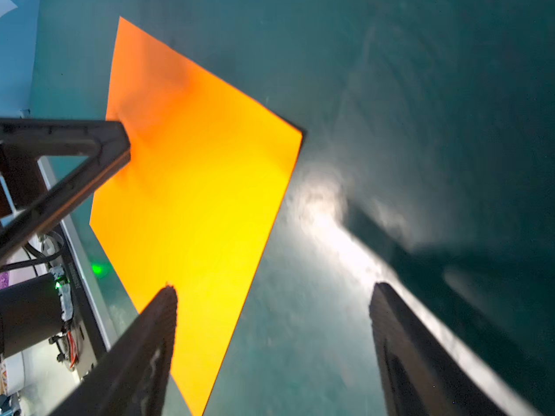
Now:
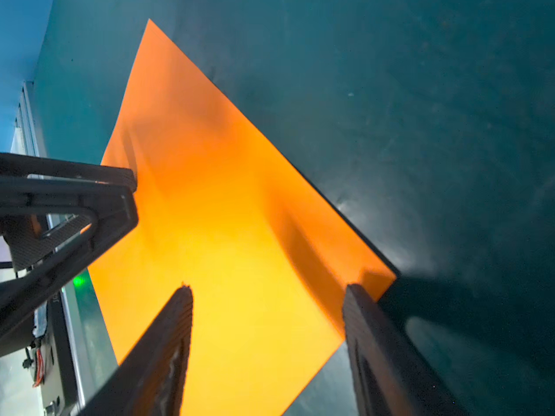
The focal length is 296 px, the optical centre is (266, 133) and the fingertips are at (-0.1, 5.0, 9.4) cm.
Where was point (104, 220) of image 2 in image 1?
[105, 143]
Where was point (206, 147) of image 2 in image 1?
[180, 102]
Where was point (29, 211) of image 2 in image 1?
[50, 139]
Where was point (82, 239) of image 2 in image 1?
[90, 159]
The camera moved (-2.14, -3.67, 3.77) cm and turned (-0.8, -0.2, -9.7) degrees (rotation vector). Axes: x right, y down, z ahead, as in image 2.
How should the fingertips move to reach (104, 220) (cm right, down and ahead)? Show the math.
Match in image 1: (105, 143)
Lens distortion: small
With the camera's turn undone = (105, 143) rotated by (0.8, 0.2, 9.7) degrees = (107, 112)
Parallax in y = 112 - 220 = -108 px
Pixels from centre = 112 - 133 = -21 px
Depth = (focal length * move down - pixels from centre * move ahead) / parallax = (296 * (-3.67) - (-21) * 3.77) / (-108) = (-1086.32 - (-79.17)) / (-108) = -1007.15 / (-108) = 9.3 cm
Right of the camera = (x - centre x) * depth / focal length = (104 - 266) * 9.3 / 296 = -5.1 cm
Down from the camera = (y - centre y) * depth / focal length = (220 - 133) * 9.3 / 296 = 2.7 cm
From the fingertips = (right, down, depth) - fingertips = (-5.1, 2.7, 9.3) - (-0.1, 5.0, 9.4) = (-5.0, -2.3, -0.1) cm
Between the fingers? no
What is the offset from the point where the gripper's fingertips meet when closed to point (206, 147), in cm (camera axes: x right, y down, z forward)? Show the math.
Match in image 1: (180, 102)
Lens distortion: small
With the camera's turn undone = (180, 102) rotated by (0.8, 0.2, 9.7) degrees = (188, 84)
Parallax in y = 84 - 147 = -63 px
Pixels from centre = 84 - 133 = -49 px
Depth = (focal length * move down - pixels from centre * move ahead) / parallax = (296 * (-3.67) - (-49) * 3.77) / (-63) = (-1086.32 - (-184.73)) / (-63) = -901.59 / (-63) = 14.3 cm
Right of the camera = (x - centre x) * depth / focal length = (206 - 266) * 14.3 / 296 = -2.9 cm
Down from the camera = (y - centre y) * depth / focal length = (147 - 133) * 14.3 / 296 = 0.7 cm
From the fingertips = (right, down, depth) - fingertips = (-2.9, 0.7, 14.3) - (-0.1, 5.0, 9.4) = (-2.8, -4.3, 4.9) cm
Between the fingers? no
